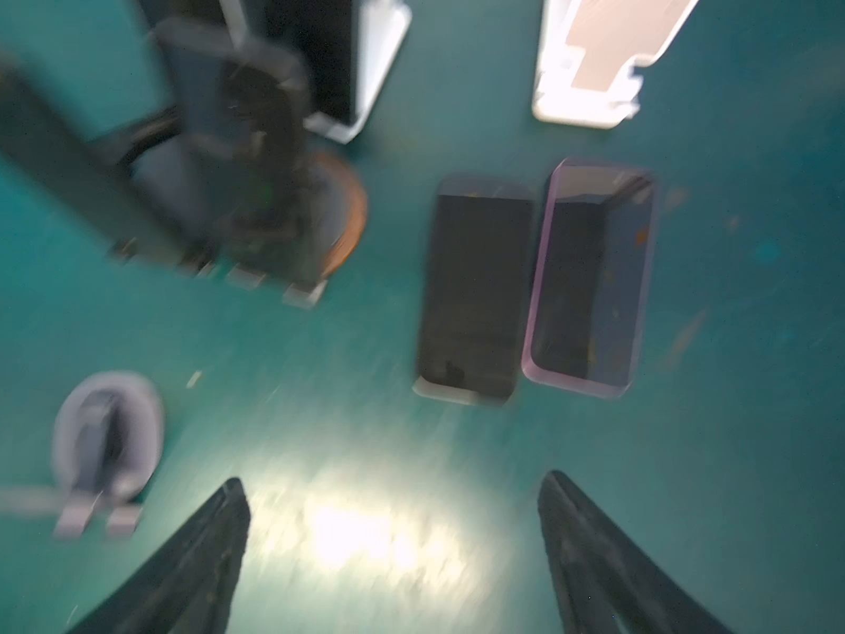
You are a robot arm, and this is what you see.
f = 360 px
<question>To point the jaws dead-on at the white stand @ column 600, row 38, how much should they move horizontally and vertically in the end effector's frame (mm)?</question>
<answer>right: 139, then up: 121</answer>
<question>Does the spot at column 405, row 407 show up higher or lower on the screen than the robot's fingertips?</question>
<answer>Higher.</answer>
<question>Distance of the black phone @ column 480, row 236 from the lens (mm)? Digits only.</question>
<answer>261</answer>
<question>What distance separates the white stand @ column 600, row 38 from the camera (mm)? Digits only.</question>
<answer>224</answer>
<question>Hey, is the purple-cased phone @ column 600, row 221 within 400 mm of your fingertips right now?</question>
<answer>Yep.</answer>
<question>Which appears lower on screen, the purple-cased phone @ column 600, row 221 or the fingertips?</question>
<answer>The fingertips.</answer>
